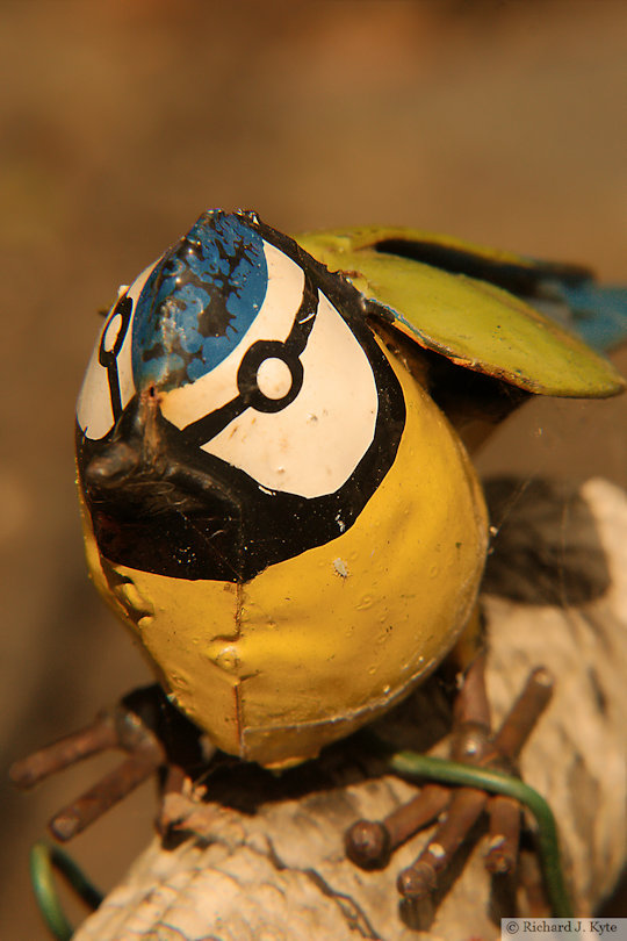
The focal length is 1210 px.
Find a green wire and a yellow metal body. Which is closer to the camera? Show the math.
Green wire: at (507, 789), depth ≈ 18.0 cm
Yellow metal body: at (322, 609), depth ≈ 15.3 cm
Depths: 15.3 < 18.0
Answer: yellow metal body
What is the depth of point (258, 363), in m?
0.144
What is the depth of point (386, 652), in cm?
16.0
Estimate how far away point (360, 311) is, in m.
0.159
